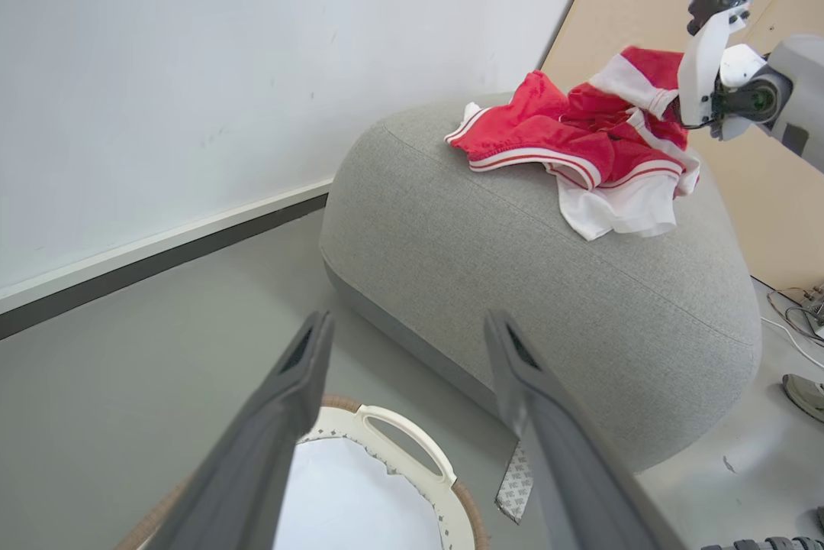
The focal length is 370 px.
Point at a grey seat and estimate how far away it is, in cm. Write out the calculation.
Position in the image: (522, 267)
Edges: (333, 186), (761, 354)
Apparent size = √((761 − 333)² + (354 − 186)²) = 460 px
Physical size ≈ 53.8 cm
Distance = focal length × physical size / apparent size = 370 × 53.8 / 460 = 43.3 cm
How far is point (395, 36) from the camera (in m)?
0.721
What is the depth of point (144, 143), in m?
0.464
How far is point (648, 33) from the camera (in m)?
1.213
